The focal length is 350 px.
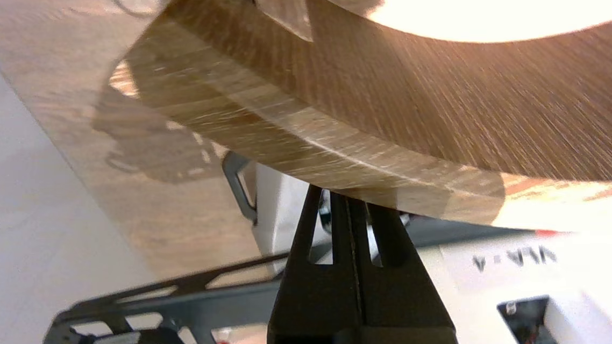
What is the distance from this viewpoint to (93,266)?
97.0cm

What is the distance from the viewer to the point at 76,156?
905 millimetres

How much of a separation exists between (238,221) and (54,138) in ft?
1.69

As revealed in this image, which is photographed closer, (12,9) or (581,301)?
(581,301)

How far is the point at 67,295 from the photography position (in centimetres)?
86.3

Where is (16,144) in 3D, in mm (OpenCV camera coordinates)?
(-620, -60, 775)

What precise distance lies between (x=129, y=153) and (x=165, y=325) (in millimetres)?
700

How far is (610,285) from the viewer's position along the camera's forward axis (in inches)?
9.44

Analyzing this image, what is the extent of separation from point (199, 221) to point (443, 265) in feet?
2.99

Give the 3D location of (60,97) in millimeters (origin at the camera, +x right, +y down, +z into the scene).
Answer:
(-543, -167, 796)

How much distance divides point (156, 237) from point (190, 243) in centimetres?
10.4

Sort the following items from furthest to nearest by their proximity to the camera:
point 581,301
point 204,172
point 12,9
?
point 204,172 > point 12,9 > point 581,301

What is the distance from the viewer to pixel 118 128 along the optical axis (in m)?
0.86

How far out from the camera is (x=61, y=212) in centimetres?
87.9

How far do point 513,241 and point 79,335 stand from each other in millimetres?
388

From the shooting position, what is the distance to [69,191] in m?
0.92

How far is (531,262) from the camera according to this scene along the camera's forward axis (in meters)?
0.27

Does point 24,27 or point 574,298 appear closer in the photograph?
point 574,298

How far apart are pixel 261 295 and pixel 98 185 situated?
851mm

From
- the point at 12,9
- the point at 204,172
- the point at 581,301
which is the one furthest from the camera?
the point at 204,172

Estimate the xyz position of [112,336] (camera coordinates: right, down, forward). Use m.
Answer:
(-0.173, 0.148, 0.320)

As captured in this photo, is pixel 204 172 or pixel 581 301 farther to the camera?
pixel 204 172

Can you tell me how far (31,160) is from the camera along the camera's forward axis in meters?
0.81
